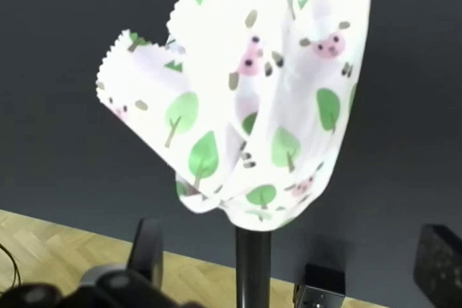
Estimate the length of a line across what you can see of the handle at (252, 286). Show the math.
Physical size ≈ 2.0 cm
Opposite edges: (236, 286), (270, 286)
Size in pixels = 270 − 236 = 34 px
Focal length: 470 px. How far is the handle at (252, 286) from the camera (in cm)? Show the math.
Distance = focal length × physical size / size in pixels = 470 × 2.0 / 34 = 27.6 cm
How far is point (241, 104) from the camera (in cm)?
16.9
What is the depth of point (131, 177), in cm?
53.6
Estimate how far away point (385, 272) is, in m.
0.526
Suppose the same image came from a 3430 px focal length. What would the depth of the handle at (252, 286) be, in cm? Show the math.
Distance = focal length × physical size / size in pixels = 3430 × 2.0 / 34 = 201.8 cm
